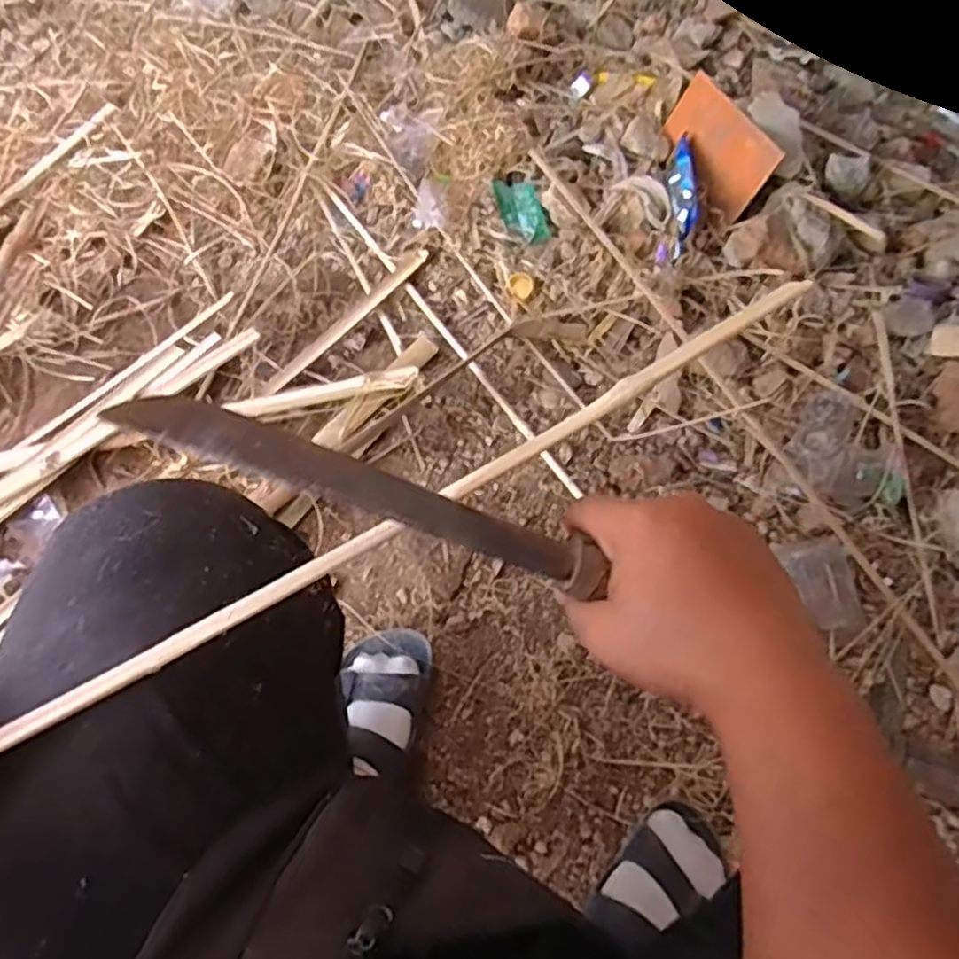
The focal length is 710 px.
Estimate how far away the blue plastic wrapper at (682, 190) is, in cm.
96.3
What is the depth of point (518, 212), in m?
0.992
